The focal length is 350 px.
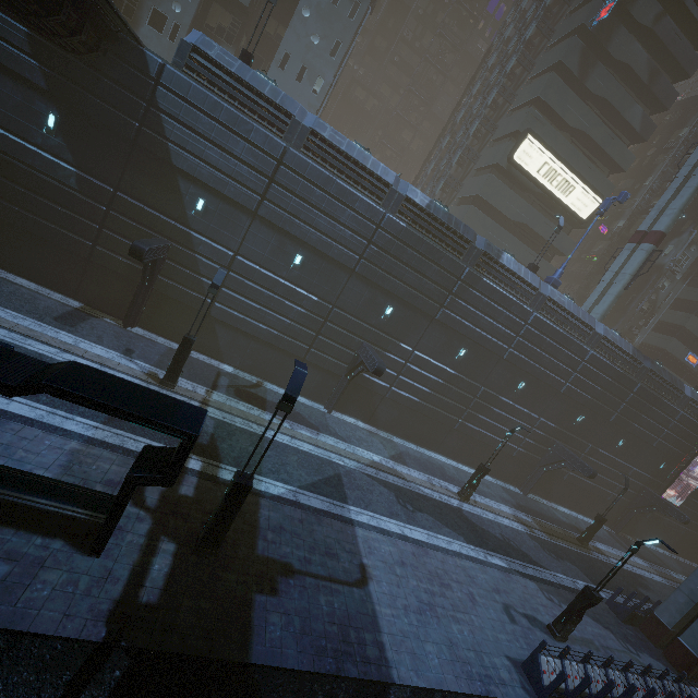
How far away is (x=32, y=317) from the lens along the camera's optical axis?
47.8 ft

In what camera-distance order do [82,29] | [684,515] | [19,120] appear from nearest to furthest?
1. [82,29]
2. [19,120]
3. [684,515]

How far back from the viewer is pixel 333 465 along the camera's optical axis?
16641mm

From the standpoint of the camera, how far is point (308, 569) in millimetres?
10562

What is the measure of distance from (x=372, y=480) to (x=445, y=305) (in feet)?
36.9

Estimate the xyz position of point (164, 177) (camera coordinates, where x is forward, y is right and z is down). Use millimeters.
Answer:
(16844, -8922, -8290)

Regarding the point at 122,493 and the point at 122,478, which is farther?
the point at 122,478

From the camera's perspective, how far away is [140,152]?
1634 centimetres

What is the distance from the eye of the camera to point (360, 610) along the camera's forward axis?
1026 cm

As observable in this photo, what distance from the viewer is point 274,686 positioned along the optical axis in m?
7.76

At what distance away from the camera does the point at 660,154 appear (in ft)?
143

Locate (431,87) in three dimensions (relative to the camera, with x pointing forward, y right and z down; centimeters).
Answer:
(5203, 1228, -3894)

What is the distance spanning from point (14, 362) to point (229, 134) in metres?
14.3

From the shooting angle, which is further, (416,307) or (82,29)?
(416,307)

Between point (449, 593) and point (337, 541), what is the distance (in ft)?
15.6

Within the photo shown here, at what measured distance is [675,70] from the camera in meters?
31.7

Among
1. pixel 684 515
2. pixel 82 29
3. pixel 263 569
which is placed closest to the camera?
pixel 263 569

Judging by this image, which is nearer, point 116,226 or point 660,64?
point 116,226

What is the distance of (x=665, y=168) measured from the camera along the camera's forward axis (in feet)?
132

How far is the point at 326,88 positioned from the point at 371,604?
34.5 metres

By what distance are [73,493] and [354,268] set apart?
15.9m

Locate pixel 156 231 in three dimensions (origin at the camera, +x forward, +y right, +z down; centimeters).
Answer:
(1742, -961, -585)

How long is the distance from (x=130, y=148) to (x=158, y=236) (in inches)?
154
